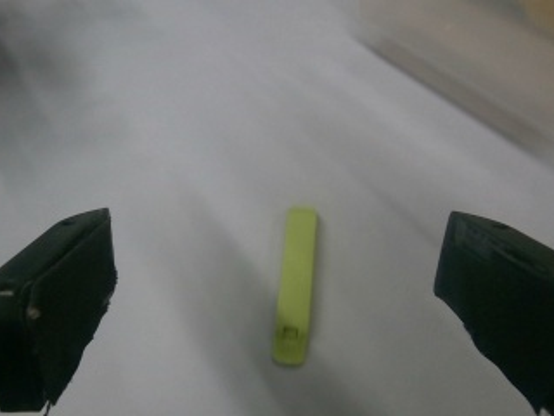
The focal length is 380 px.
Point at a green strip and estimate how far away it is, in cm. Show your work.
Position in the image: (295, 281)
Edge pixels: (288, 366), (304, 207)
Apparent size = √((304 - 288)² + (366 - 207)²) = 160 px
Physical size ≈ 6.6 cm
Distance from the camera = focal length · physical size / apparent size = 380 · 6.6 / 160 = 15.7 cm
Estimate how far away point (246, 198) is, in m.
0.18
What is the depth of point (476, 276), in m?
0.08
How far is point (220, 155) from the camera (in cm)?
19.7
